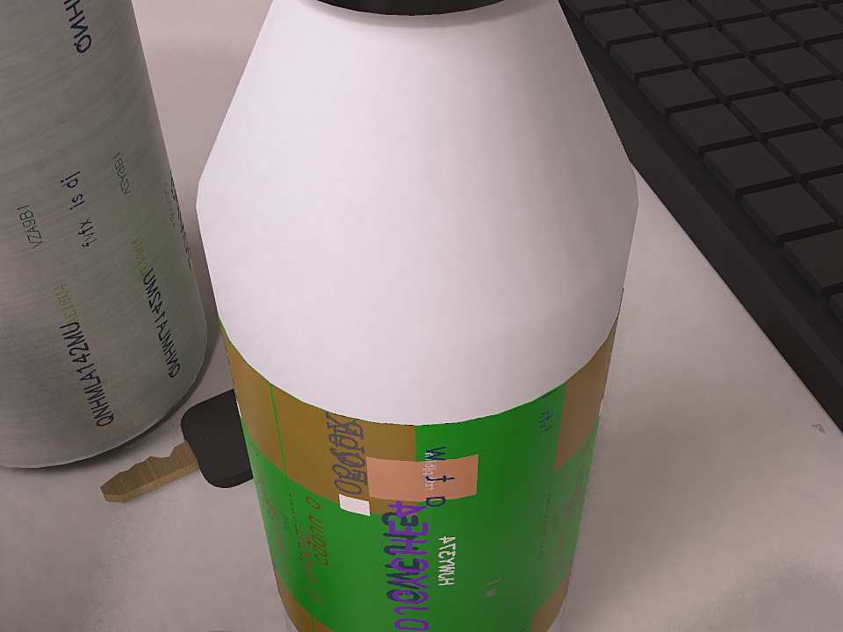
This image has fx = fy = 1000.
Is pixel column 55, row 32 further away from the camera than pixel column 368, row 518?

Yes.

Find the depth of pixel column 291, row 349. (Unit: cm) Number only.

11.2

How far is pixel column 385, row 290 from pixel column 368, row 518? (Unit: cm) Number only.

4.0

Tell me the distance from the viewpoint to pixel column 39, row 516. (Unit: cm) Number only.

20.7

